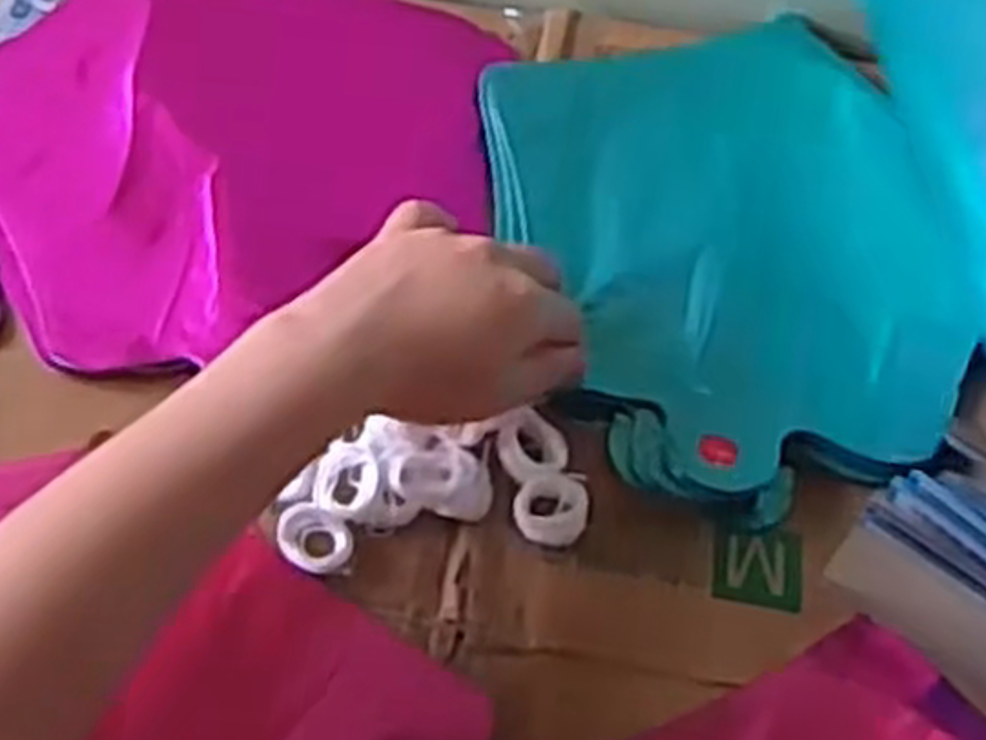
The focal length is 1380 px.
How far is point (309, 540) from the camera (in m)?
0.502
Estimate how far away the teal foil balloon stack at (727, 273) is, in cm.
58.7
